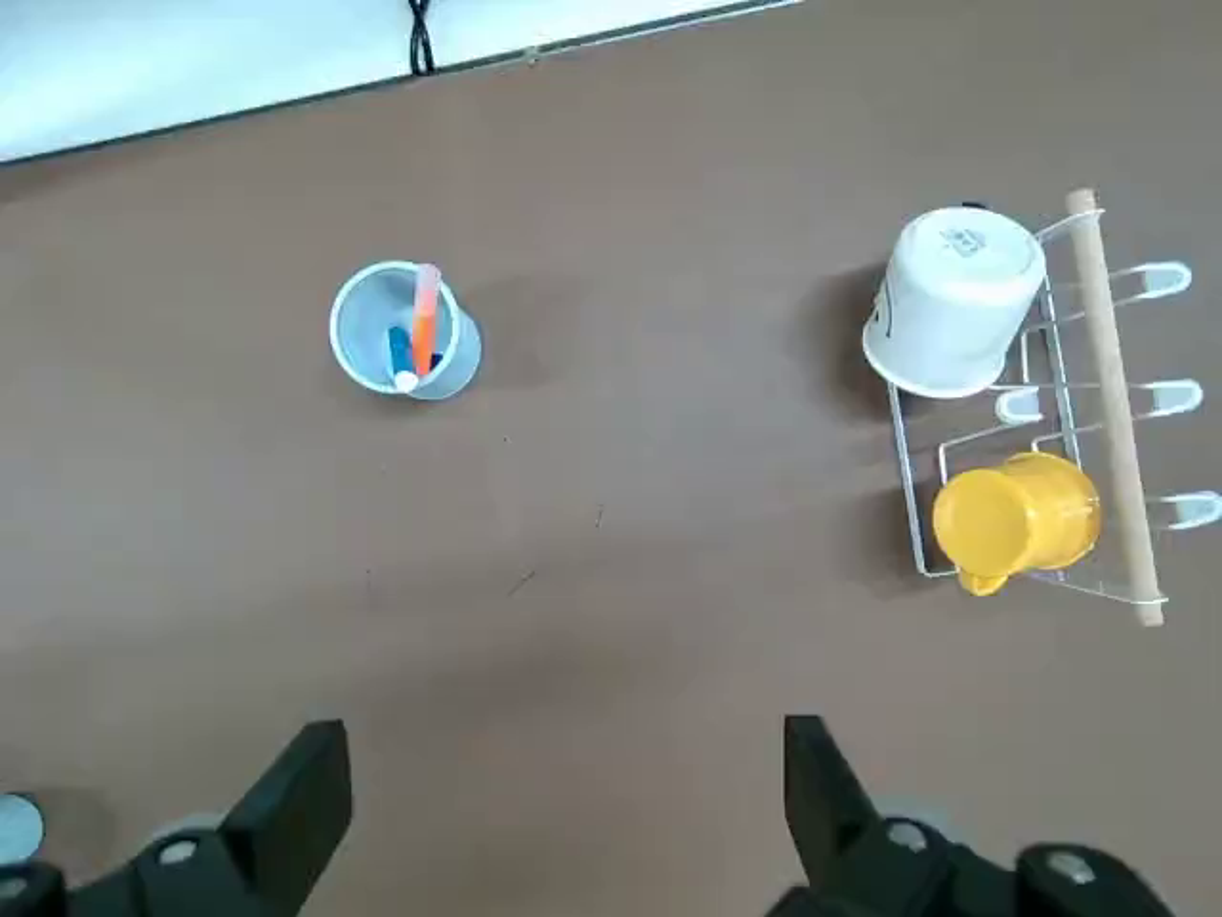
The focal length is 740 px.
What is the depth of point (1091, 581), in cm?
56.4
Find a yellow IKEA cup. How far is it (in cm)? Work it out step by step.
Location: (1024, 514)
Endpoints: (941, 545), (1094, 491)
Apparent size = sqrt((1094 - 941)^2 + (545 - 491)^2) = 162 px
Real size ≈ 9.5 cm
Distance = focal length * real size / apparent size = 740 * 9.5 / 162 = 43.4 cm
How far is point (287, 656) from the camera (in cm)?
60.6
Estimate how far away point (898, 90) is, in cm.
58.1
